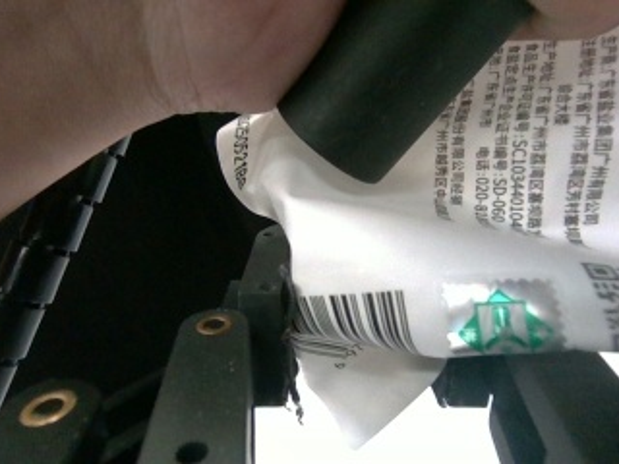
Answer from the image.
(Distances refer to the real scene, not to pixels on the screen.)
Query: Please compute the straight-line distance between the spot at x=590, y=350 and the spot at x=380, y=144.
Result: About 2.0 inches, straight-line.
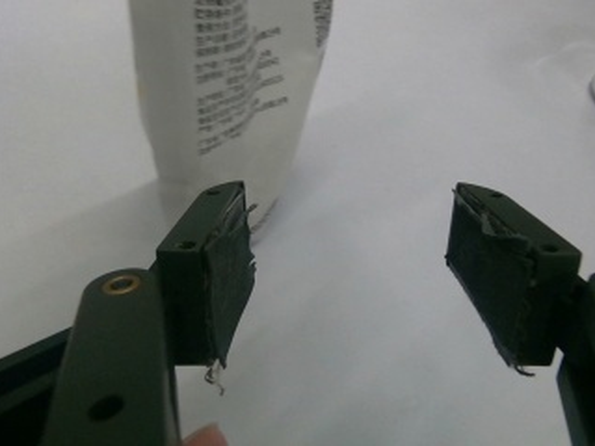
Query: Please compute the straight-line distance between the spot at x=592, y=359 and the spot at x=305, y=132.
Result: About 6.6 inches, straight-line.
